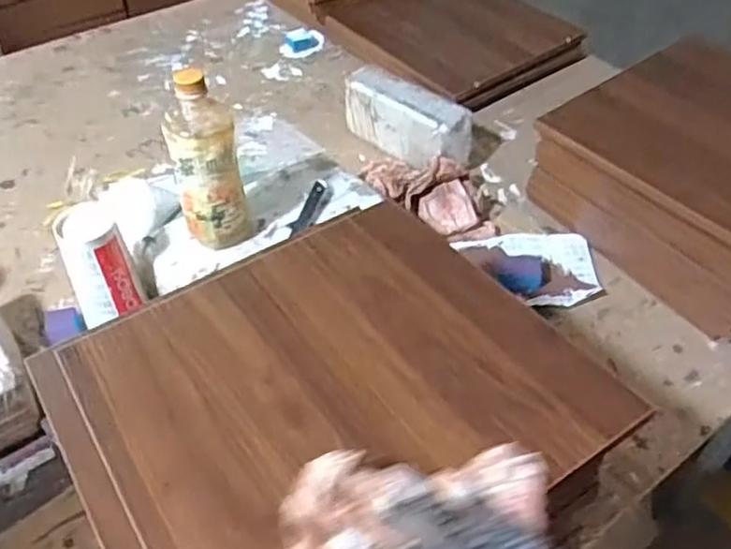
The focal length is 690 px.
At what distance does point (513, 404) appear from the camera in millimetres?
490

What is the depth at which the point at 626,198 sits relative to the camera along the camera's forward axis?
0.837m

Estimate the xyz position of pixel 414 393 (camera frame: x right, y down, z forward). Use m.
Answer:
(0.035, 0.086, 0.498)

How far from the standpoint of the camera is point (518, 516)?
417 millimetres

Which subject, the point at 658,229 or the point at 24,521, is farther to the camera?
the point at 658,229

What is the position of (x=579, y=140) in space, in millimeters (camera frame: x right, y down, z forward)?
(279, -174, 893)

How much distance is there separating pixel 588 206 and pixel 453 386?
1.628 feet

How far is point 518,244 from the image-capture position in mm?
932

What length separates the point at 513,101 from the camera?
119.4 cm

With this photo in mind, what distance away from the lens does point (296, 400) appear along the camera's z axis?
50.0cm

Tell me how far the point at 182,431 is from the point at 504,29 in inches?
40.30

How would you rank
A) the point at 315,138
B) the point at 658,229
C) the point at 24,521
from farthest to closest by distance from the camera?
the point at 315,138
the point at 658,229
the point at 24,521

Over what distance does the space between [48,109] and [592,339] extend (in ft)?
3.150

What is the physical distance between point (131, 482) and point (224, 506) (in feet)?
0.223

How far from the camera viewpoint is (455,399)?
19.50 inches

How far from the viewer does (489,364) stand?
0.518 meters

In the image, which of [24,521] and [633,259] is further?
[633,259]

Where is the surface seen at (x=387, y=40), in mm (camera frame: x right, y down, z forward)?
(41, -444, 1304)

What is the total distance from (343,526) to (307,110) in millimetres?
900

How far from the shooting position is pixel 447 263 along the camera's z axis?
1.998ft

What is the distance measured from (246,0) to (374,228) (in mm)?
1012

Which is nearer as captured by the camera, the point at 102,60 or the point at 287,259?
the point at 287,259

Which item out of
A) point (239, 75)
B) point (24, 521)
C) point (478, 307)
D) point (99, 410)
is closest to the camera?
point (99, 410)
